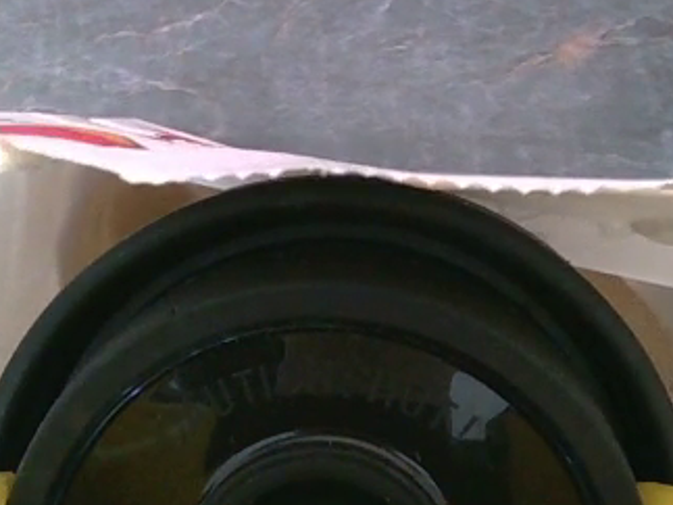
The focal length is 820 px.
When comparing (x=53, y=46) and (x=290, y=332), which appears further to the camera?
(x=53, y=46)

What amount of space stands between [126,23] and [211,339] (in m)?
0.32

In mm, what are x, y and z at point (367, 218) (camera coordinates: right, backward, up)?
(4, -94, 4)

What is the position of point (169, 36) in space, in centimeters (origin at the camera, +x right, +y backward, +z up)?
(-7.5, -36.4, 9.7)

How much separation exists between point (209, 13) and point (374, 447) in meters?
0.31

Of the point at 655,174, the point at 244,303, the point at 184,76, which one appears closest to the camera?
the point at 244,303

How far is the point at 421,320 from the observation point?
0.08 m

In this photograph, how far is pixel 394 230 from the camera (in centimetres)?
9.4

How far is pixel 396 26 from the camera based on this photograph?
13.59 inches

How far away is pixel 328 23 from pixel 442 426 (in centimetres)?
29.2

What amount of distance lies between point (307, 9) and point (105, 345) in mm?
288

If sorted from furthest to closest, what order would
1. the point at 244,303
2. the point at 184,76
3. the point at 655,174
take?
1. the point at 184,76
2. the point at 655,174
3. the point at 244,303

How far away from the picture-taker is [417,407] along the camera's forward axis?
0.272ft

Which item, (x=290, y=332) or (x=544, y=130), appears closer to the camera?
(x=290, y=332)

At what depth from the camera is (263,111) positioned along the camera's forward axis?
35.6 cm

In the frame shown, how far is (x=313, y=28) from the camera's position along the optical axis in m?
0.35

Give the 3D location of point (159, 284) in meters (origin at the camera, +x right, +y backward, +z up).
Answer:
(-0.021, -0.096, -0.004)

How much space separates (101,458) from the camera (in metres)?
0.08

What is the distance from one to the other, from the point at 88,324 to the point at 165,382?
2.0 centimetres

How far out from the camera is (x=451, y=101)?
0.34 meters

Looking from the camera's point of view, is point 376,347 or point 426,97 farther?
point 426,97

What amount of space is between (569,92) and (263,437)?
282 millimetres

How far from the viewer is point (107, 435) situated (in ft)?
0.28
